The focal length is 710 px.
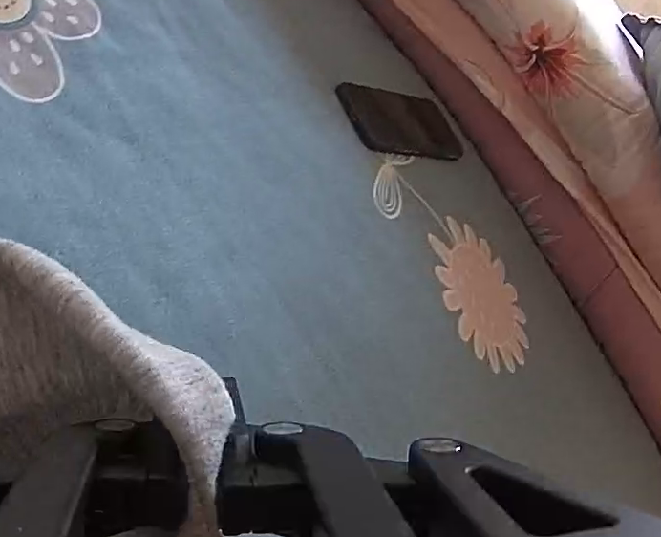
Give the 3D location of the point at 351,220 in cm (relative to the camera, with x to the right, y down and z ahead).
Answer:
(1.7, -3.7, 55.8)

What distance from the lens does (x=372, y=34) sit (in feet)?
2.537

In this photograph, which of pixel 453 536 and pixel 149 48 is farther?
pixel 149 48

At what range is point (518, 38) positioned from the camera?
0.732 metres

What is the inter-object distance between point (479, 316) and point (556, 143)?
9.90 inches

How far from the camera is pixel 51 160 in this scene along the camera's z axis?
380 mm

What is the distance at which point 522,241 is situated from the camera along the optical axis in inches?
30.44

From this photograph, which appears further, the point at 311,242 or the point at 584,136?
the point at 584,136

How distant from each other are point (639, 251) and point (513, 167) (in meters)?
0.175

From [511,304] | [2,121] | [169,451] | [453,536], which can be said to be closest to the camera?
[453,536]

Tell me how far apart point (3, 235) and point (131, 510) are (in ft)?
0.929

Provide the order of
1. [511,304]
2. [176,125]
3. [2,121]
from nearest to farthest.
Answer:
[2,121] → [176,125] → [511,304]

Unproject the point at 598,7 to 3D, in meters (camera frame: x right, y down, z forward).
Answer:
(0.366, -0.333, 0.851)

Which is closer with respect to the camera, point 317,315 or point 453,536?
point 453,536

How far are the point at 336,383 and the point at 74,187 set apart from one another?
205mm

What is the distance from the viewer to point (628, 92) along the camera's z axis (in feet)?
2.400

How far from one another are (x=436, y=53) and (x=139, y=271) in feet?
1.691

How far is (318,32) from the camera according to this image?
689mm

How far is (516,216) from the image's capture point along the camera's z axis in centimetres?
79.6

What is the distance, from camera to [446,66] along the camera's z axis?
2.560ft

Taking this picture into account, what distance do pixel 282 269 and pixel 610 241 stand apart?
18.03 inches

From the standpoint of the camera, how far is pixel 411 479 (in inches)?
3.66

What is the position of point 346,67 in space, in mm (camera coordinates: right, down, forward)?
(19, -198, 691)
